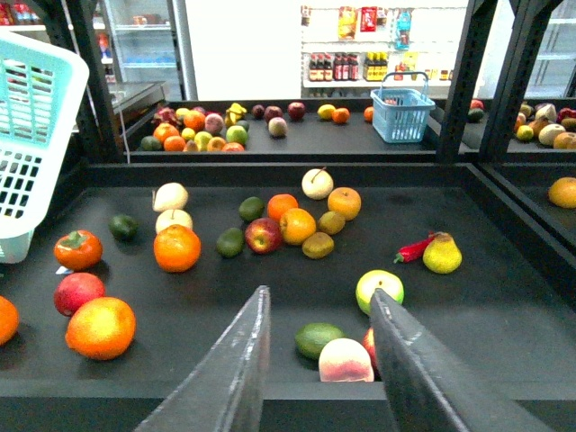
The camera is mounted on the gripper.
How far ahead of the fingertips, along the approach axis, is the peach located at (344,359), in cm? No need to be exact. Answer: 26 cm.
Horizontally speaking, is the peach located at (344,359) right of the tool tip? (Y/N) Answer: Y.
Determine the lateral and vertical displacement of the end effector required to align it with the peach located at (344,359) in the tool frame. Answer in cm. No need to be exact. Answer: Right: 7 cm; down: 35 cm.
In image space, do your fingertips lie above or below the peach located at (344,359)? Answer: Above.
